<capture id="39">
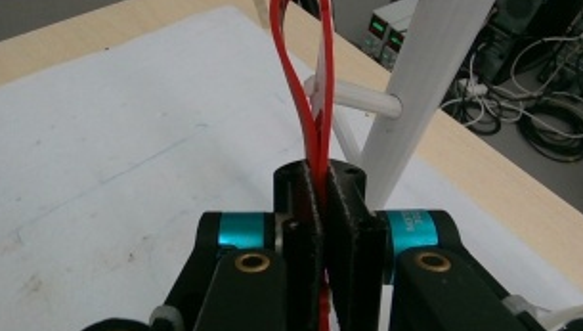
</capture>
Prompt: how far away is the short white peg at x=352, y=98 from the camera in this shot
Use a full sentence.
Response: The depth at the short white peg at x=352, y=98 is 12.2 centimetres.

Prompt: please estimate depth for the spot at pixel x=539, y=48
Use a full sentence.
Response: The picture puts the spot at pixel x=539, y=48 at a depth of 134.4 centimetres.

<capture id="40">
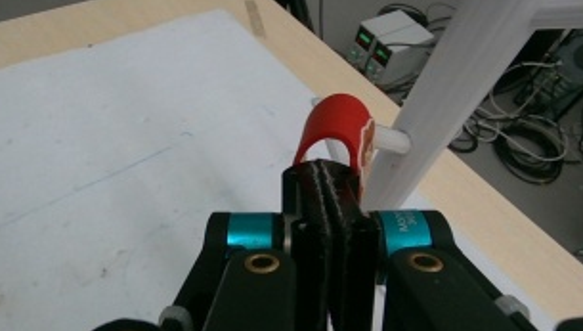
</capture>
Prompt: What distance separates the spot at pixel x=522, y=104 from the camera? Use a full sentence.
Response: The picture puts the spot at pixel x=522, y=104 at a depth of 141.1 centimetres.

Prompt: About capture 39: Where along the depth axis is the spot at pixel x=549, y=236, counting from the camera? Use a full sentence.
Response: The spot at pixel x=549, y=236 has a depth from the camera of 30.1 centimetres.

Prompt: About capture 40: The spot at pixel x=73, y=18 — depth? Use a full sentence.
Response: The spot at pixel x=73, y=18 is at a depth of 38.2 centimetres.

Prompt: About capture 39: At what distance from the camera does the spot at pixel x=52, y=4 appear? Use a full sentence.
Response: The range from the camera to the spot at pixel x=52, y=4 is 145.2 centimetres.

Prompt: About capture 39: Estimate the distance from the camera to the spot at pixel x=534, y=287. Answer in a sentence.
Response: The distance between the camera and the spot at pixel x=534, y=287 comes out to 25.8 centimetres.

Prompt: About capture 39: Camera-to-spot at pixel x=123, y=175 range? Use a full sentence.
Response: The range from the camera to the spot at pixel x=123, y=175 is 28.2 centimetres.

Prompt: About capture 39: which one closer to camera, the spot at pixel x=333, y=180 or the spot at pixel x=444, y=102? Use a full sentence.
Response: Checking the spot at pixel x=333, y=180 against the spot at pixel x=444, y=102, the one with less depth is the spot at pixel x=333, y=180.

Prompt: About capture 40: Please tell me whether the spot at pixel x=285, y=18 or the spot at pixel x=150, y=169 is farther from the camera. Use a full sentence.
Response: Ranking the spot at pixel x=285, y=18 and the spot at pixel x=150, y=169 by depth, the farther comes out as the spot at pixel x=285, y=18.

